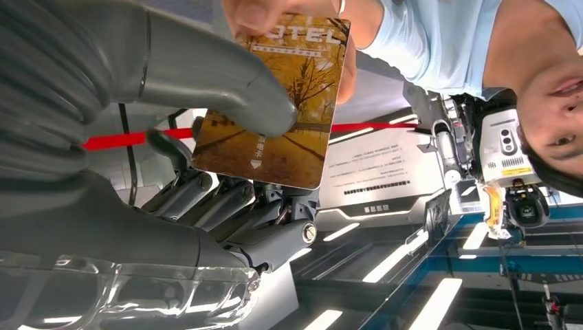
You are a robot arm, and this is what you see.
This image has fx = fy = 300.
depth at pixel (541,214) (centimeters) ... 141.1
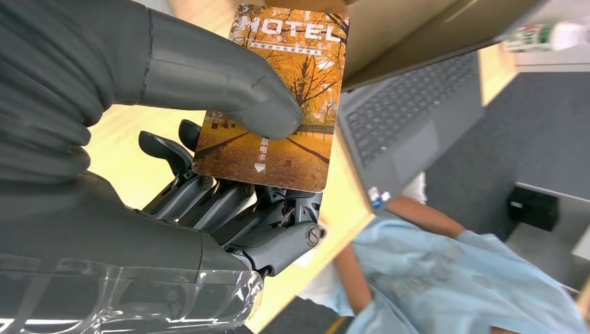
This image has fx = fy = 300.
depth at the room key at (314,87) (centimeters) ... 12.9
